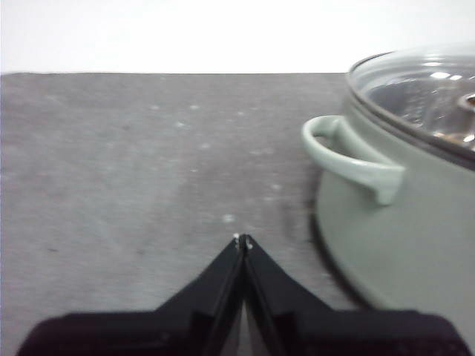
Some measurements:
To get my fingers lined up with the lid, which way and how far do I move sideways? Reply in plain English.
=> 16.1 cm to the right to line up with the lid.
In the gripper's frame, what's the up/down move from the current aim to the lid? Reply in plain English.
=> Jog 4.0 cm up.
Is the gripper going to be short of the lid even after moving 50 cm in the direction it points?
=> no
